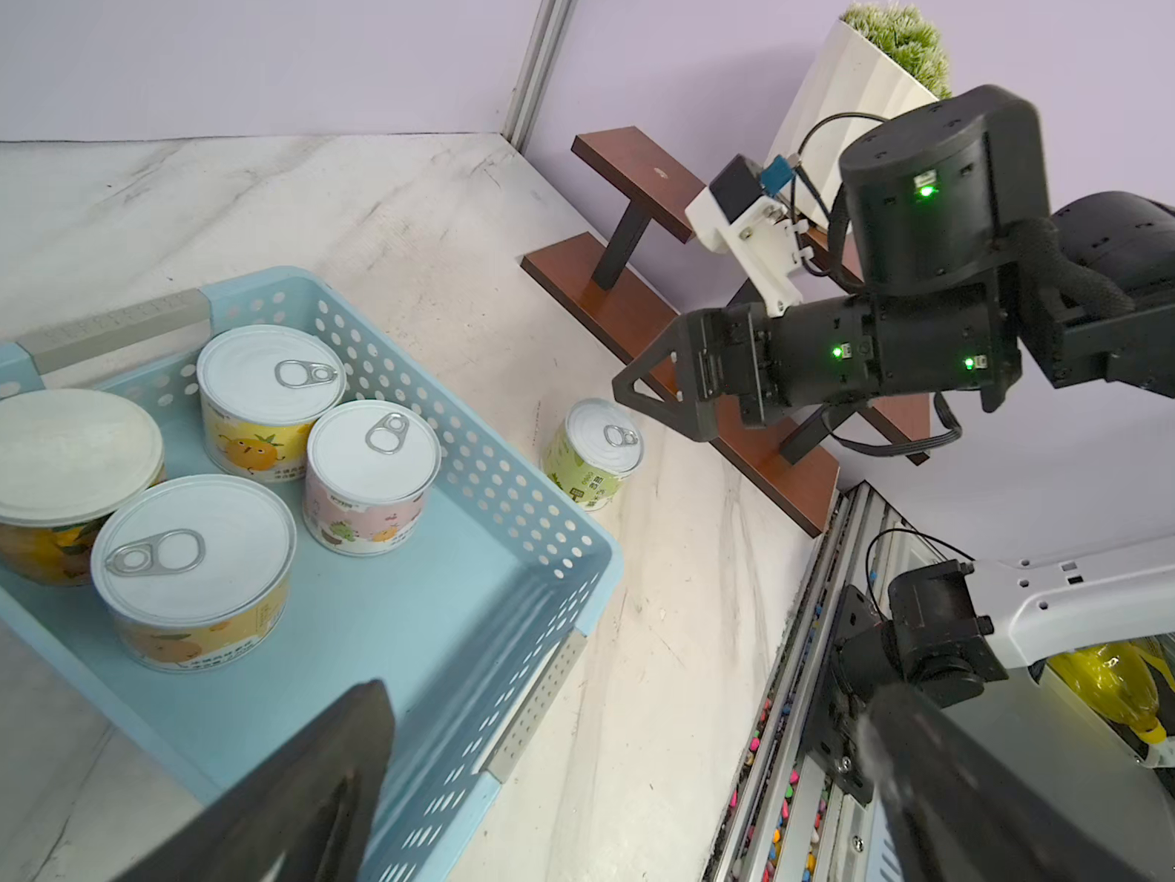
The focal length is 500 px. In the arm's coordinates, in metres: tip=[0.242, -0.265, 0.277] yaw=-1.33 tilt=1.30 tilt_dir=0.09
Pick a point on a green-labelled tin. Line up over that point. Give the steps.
Green-labelled tin: at (597, 447)
Where the gripper would land: (434, 853)
Offset right in the picture ≈ 0.066 m
Offset up in the picture ≈ 0.258 m
Picture right, in the arm's axes = (cos(yaw), sin(yaw)) = (cos(-1.33), sin(-1.33)) = (0.238, -0.971)
Picture up, in the arm's axes = (-sin(yaw), cos(yaw)) = (0.971, 0.238)
Move = offset right × picture right + offset up × picture up = 0.066 × (0.238, -0.971) + 0.258 × (0.971, 0.238) = (0.266, -0.003) m
Target = tip + move = (0.242, -0.265) + (0.266, -0.003) = (0.508, -0.268) m
Distance to move = √(0.266² + (-0.003)²) = 0.266 m
Lined up before moving (within 0.02 m)? 0.266 ≥ 0.02, so no
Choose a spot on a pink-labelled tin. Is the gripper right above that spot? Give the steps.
Pink-labelled tin: at (374, 450)
Where the gripper would land: (434, 853)
Offset right in the picture ≈ -0.085 m
Offset up in the picture ≈ 0.186 m
Picture right, in the arm's axes = (cos(yaw), sin(yaw)) = (cos(-1.33), sin(-1.33)) = (0.238, -0.971)
Picture up, in the arm's axes = (-sin(yaw), cos(yaw)) = (0.971, 0.238)
Move = offset right × picture right + offset up × picture up = -0.085 × (0.238, -0.971) + 0.186 × (0.971, 0.238) = (0.160, 0.127) m
Target = tip + move = (0.242, -0.265) + (0.160, 0.127) = (0.402, -0.138) m
Distance to move = √(0.160² + 0.127²) = 0.204 m
Lined up (within 0.02 m)? 0.204 ≥ 0.02, so no
